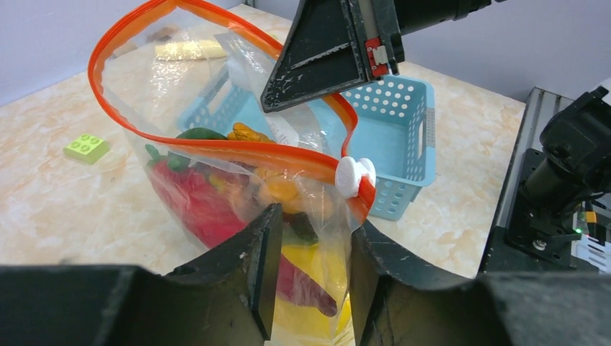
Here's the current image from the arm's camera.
What distance separates pixel column 237, row 45 from pixel column 452, row 170? Give it in meters. Use a full sentence. The segment joining pixel column 237, row 45 and pixel column 452, row 170 has a length of 0.362 m.
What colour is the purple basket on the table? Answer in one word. Blue
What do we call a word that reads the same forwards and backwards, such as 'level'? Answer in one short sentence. A word like that is called a palindrome.
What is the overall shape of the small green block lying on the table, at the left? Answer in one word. Rectangular
Judging from the image, how far is the white slider seen at column 354, row 175 from pixel column 478, row 307? Give it in meters. Use a full sentence. The distance from the white slider seen at column 354, row 175 to pixel column 478, row 307 is 0.075 m.
Distance, pixel column 545, row 249 to the zipper seen at column 216, row 148? Give it in meters. Use a full sentence. The zipper seen at column 216, row 148 lies at a distance from pixel column 545, row 249 of about 0.404 m.
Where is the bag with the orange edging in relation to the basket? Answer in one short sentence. The bag is in front of the basket, partly hiding it.
